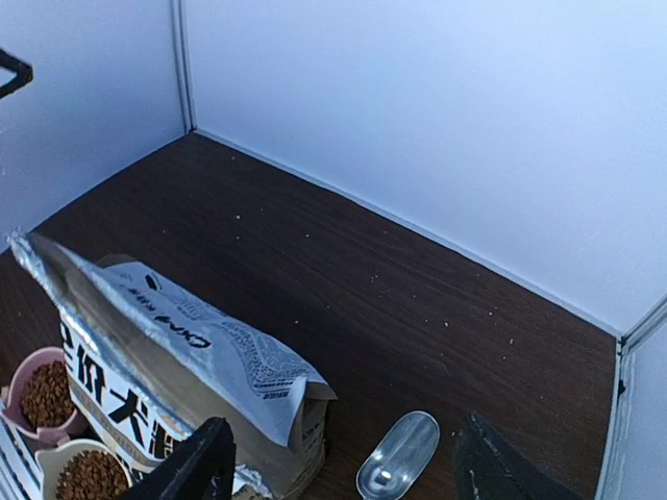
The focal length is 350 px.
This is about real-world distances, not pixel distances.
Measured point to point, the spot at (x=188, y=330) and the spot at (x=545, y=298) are 60.1 cm apart.
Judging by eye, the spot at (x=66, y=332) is 21.4 cm from the camera.
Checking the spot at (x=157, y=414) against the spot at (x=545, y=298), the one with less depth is the spot at (x=157, y=414).
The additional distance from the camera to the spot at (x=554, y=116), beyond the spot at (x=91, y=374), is 22.5 cm.
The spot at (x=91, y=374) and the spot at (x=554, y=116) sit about 62.0 cm from each other.
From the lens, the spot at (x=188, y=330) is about 20.4 cm away.
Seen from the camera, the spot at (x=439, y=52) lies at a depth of 47.4 cm.
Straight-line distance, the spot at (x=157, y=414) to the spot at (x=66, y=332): 11.2 cm.
